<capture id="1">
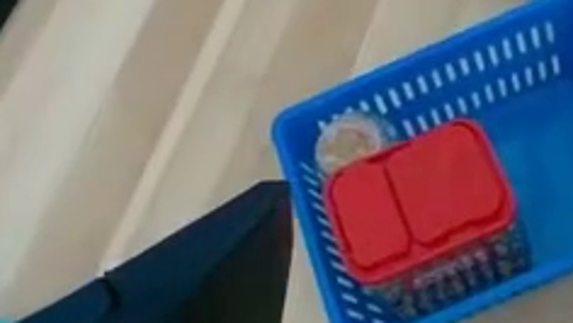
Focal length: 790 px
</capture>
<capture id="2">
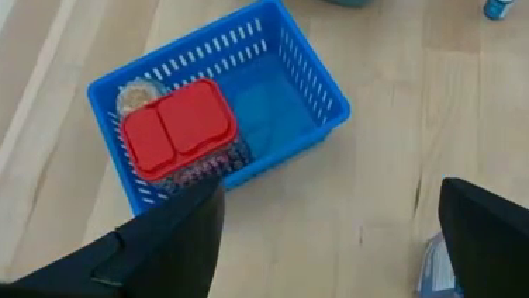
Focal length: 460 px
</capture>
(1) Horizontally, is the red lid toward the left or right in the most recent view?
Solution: Left.
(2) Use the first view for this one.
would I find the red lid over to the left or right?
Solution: Right.
